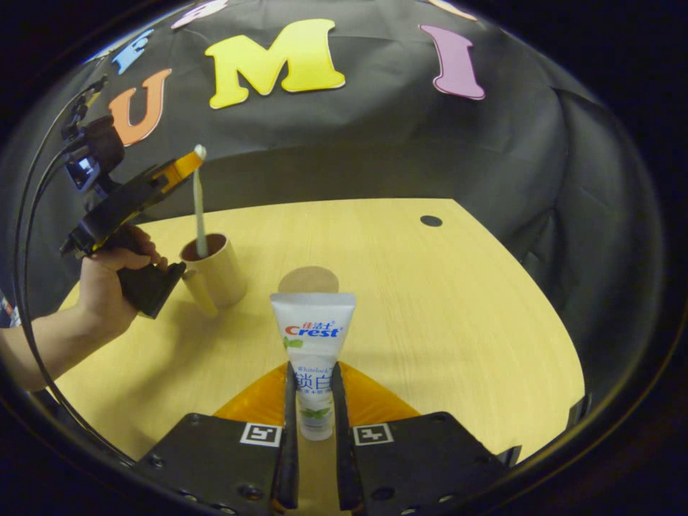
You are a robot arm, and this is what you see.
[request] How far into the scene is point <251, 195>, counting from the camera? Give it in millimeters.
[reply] 563 mm
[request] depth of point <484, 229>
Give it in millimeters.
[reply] 481 mm
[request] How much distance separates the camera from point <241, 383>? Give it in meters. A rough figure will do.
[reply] 0.21 m
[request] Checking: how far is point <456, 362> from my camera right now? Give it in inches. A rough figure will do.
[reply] 9 in
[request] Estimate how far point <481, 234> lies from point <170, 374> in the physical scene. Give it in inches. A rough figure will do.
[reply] 26 in
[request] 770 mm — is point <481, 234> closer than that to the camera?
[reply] yes
